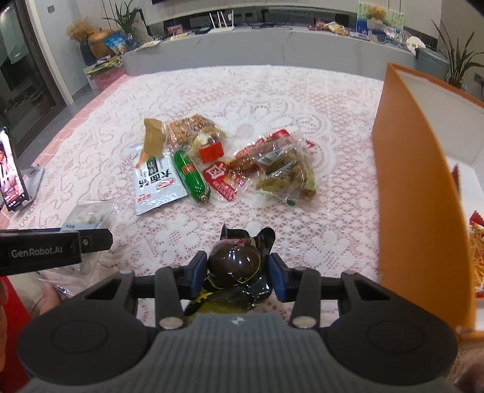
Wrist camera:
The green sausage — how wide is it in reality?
2.1 cm

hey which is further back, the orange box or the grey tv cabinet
the grey tv cabinet

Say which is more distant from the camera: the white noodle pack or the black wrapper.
the white noodle pack

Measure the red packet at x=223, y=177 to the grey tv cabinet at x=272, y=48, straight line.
153.4 cm

